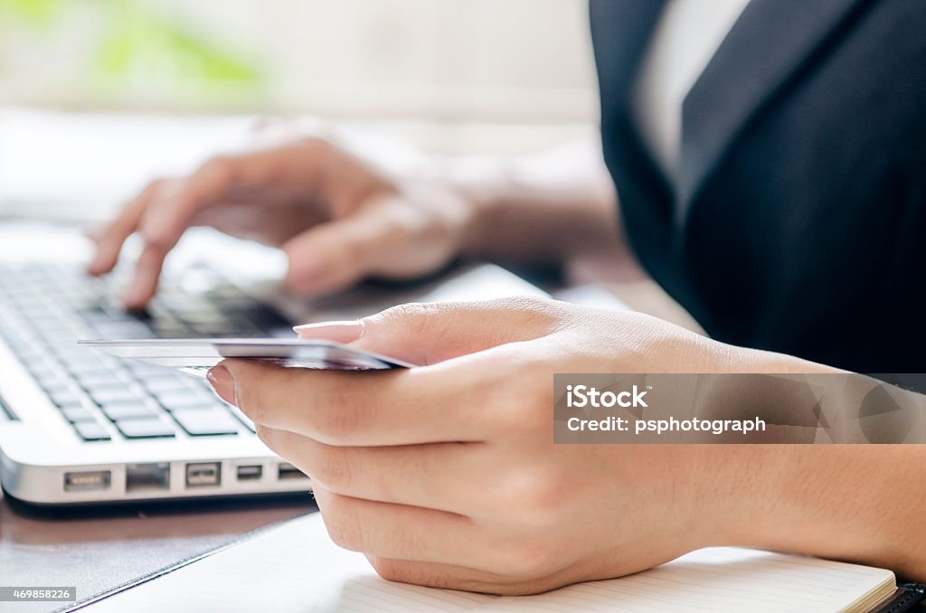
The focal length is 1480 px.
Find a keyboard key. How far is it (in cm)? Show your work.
Location: (205, 421)
Opposite edges: (174, 417), (237, 426)
Size in pixels = sqrt((237 - 174)^2 + (426 - 417)^2) = 64 px
Physical size ≈ 1.9 cm
Distance = focal length * physical size / size in pixels = 1480 * 1.9 / 64 = 43.9 cm
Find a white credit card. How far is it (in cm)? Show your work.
Location: (244, 349)
Opposite edges: (78, 344), (411, 366)
Size in pixels = sqrt((411 - 78)^2 + (366 - 344)^2) = 334 px
Physical size ≈ 7.9 cm
Distance = focal length * physical size / size in pixels = 1480 * 7.9 / 334 = 35.0 cm
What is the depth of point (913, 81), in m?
0.502
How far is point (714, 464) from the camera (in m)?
0.387
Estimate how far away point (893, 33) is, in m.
0.503
